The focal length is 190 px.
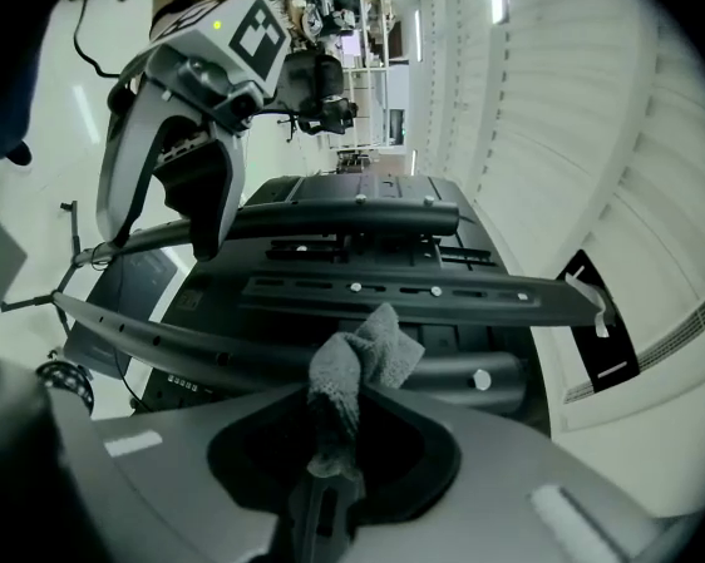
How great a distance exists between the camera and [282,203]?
0.25 metres

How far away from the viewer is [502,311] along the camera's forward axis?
0.596 ft

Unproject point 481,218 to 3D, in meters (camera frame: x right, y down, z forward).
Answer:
(1.802, -0.876, 2.328)

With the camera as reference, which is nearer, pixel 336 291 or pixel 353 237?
pixel 336 291

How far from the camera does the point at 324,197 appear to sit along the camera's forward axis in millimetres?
536

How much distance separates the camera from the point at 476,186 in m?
2.34

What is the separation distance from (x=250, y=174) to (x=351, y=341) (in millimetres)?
2525

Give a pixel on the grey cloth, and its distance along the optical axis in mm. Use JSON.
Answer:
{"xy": [358, 356], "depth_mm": 104}

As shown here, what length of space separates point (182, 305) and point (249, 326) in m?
0.17

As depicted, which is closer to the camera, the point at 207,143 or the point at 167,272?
the point at 207,143

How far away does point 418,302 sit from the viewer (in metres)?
0.20

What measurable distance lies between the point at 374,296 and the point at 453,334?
0.299ft

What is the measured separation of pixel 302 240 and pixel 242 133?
232mm

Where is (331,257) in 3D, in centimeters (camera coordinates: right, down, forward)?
(-3.5, -4.1, 32.3)

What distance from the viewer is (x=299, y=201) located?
0.823 feet

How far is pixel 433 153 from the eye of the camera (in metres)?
3.67

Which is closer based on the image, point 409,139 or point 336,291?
point 336,291

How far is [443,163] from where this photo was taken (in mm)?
3468
